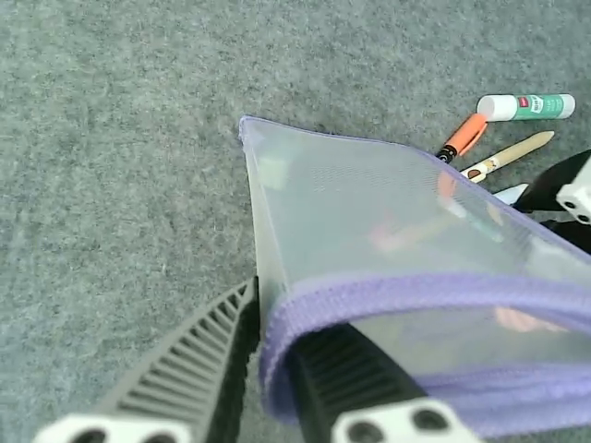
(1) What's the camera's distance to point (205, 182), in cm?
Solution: approximately 27.1 centimeters
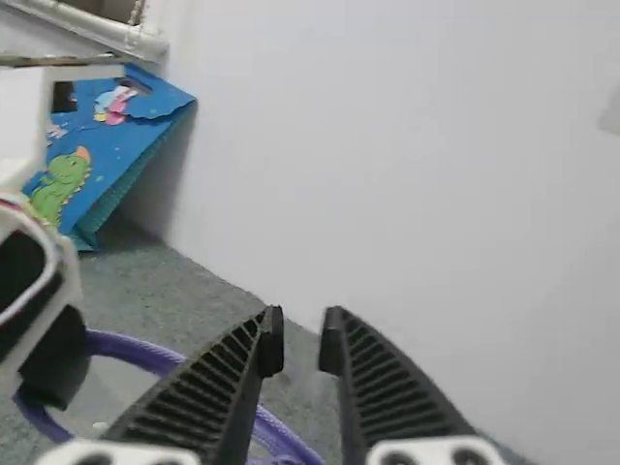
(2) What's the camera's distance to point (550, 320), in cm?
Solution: approximately 43.6 centimeters
